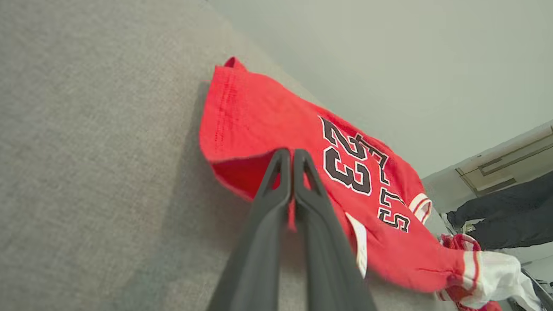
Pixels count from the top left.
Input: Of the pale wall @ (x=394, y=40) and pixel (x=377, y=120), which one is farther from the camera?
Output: pixel (x=377, y=120)
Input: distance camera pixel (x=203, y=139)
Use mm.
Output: 168 mm
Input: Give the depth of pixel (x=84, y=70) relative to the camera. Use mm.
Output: 153 mm
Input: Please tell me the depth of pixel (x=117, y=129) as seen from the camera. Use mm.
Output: 151 mm
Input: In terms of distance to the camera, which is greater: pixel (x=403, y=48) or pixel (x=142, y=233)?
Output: pixel (x=403, y=48)
